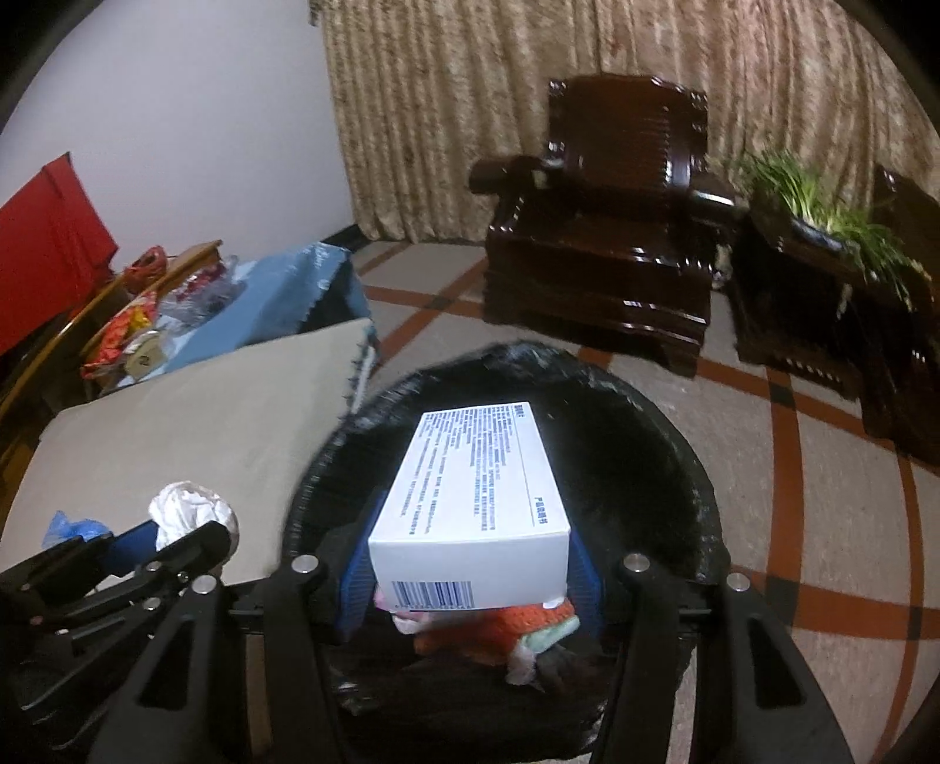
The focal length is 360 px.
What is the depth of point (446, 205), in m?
2.00
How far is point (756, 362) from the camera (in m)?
1.03
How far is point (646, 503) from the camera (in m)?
0.26
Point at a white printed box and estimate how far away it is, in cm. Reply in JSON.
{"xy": [476, 506], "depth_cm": 10.1}
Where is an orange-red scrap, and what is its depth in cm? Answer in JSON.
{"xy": [499, 632], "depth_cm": 27.7}
